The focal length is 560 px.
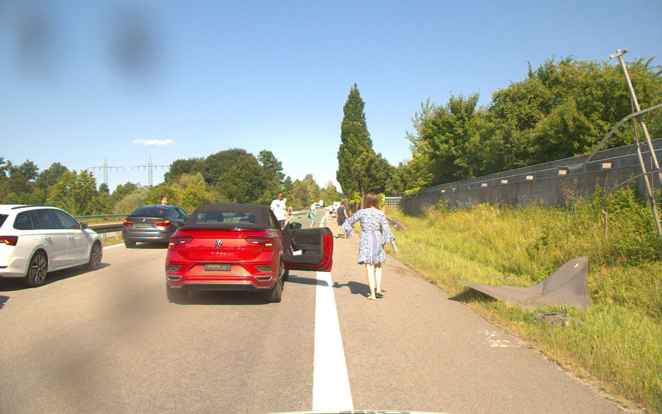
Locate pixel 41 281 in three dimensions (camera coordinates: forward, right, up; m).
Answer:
(10.23, -5.41, -1.36)

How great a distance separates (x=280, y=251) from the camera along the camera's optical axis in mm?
10482

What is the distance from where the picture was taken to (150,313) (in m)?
7.82

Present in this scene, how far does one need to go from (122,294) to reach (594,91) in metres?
14.6

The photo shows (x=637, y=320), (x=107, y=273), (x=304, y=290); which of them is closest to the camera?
(x=637, y=320)

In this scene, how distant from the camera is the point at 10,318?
24.8 ft

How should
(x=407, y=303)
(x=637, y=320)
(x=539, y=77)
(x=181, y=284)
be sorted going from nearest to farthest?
1. (x=637, y=320)
2. (x=181, y=284)
3. (x=407, y=303)
4. (x=539, y=77)

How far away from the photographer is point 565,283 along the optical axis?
408 inches

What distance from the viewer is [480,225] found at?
20.4 m

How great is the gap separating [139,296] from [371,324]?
172 inches

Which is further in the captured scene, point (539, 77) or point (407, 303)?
point (539, 77)

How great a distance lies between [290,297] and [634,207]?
7.91 meters

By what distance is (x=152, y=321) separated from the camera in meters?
7.34

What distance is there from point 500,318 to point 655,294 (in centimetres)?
272

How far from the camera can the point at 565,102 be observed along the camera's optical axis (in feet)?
63.5

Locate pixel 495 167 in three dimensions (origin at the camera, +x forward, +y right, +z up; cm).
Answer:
(2724, 777, 167)

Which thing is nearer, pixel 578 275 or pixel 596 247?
pixel 578 275

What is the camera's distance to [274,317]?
25.5ft

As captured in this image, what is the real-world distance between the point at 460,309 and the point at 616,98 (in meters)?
11.9

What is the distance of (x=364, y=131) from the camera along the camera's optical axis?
2609 inches

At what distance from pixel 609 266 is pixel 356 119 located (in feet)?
185

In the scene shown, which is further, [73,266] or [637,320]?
[73,266]

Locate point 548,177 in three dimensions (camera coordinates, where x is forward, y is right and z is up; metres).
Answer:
(17.46, 6.65, 0.78)
